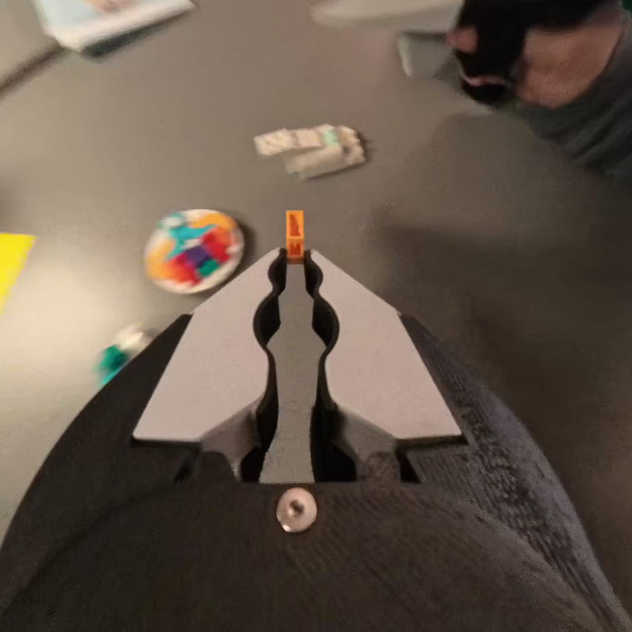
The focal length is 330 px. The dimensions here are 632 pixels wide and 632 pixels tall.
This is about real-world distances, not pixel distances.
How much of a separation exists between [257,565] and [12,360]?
0.262m

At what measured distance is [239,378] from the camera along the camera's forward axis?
7.7cm

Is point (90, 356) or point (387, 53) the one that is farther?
point (387, 53)

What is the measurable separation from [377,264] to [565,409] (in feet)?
0.430

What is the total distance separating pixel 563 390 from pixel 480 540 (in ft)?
0.598

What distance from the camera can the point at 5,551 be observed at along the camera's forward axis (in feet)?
0.166

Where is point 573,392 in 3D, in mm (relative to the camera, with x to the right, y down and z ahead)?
(141, 40, 194)

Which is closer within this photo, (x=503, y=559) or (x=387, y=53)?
(x=503, y=559)

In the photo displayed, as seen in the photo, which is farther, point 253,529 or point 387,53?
point 387,53

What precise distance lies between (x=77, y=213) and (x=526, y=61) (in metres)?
0.317

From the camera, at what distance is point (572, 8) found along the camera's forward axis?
13.1 centimetres

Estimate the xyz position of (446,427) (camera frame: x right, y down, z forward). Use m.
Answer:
(0.026, 0.022, 0.070)

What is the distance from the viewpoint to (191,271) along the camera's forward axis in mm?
211

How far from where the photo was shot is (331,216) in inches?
9.12

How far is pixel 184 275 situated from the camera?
0.692 ft

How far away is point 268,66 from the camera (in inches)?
10.75

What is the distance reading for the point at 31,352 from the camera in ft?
0.714
